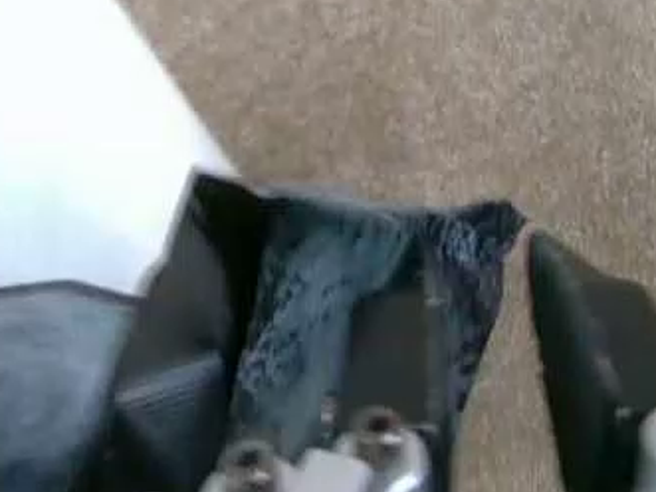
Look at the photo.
When the spot at pixel (236, 20) and the spot at pixel (589, 187) are compared by distance to the camera, the closer is the spot at pixel (589, 187).
The distance between the lens and the spot at pixel (605, 227) is 31 cm.
The spot at pixel (649, 62) and the spot at pixel (236, 20) sit about 26 cm from each other.
Along the camera's viewing axis, the spot at pixel (421, 173) is 36 cm out.
Going straight from the spot at pixel (488, 167) to the spot at pixel (589, 187) covers 5 cm.
